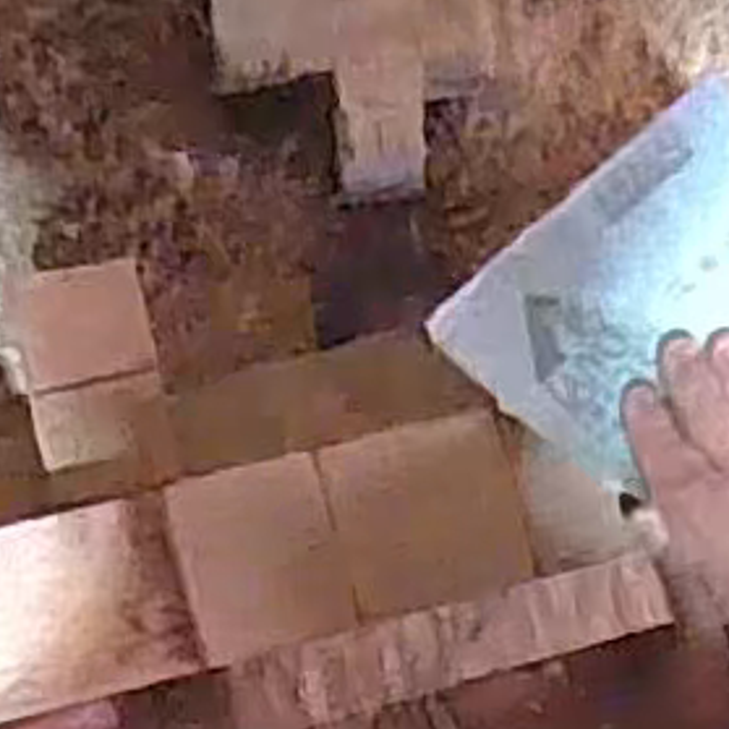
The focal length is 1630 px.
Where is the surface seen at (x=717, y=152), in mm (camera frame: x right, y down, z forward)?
(102, -61, 484)

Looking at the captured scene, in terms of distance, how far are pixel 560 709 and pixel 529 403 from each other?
0.16 meters

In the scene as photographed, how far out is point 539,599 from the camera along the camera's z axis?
51.9 centimetres

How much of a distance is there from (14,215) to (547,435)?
0.717ft

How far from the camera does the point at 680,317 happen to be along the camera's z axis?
0.48 metres

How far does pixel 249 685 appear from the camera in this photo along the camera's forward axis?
0.50m

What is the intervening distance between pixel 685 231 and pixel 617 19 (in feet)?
0.56

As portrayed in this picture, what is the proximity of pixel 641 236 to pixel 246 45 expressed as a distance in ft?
0.50

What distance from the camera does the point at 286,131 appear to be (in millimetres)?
573

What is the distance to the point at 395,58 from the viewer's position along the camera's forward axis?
1.817ft

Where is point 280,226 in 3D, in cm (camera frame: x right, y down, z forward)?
(-2.9, -4.8, 57.6)

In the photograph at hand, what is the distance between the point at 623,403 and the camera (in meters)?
0.47

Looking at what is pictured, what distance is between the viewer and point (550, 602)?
20.43 inches

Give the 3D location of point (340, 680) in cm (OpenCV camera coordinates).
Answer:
(-0.7, 10.0, 50.8)

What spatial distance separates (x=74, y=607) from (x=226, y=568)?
4.2cm

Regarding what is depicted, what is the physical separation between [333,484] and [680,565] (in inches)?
3.79

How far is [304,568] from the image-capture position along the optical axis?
0.45 meters

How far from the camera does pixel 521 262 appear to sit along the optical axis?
472mm
